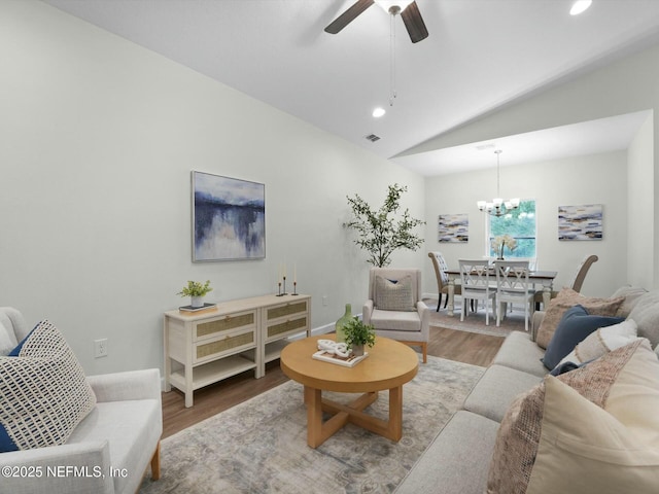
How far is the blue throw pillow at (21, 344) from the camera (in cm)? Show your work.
Opposite edges: (40, 322), (8, 355)
Physical size ≈ 17.5 cm
Size in the image = √((40 - 8)² + (355 - 322)²) = 46 px
Focal length ≈ 320 px
Depth = focal length · physical size / size in the image = 320 · 17.5 / 46 = 121.7 cm
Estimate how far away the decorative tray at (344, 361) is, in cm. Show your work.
Opposite edges: (312, 355), (366, 357)
Physical size ≈ 35.2 cm
Size in the image = √((366 - 312)² + (357 - 355)²) = 54 px
Depth = focal length · physical size / size in the image = 320 · 35.2 / 54 = 208.6 cm
